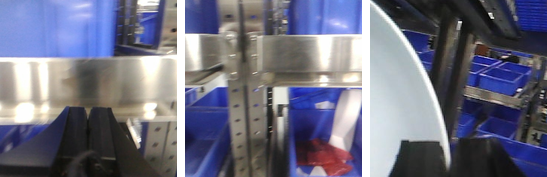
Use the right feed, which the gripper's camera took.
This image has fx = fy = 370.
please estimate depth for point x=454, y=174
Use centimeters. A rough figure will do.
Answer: 10 centimeters
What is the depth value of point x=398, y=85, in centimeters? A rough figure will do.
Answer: 15 centimeters
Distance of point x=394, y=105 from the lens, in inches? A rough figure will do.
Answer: 6 inches
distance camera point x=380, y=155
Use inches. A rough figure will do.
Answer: 6 inches
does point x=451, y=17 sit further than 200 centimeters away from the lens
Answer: No
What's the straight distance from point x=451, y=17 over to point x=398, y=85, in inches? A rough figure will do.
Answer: 30 inches
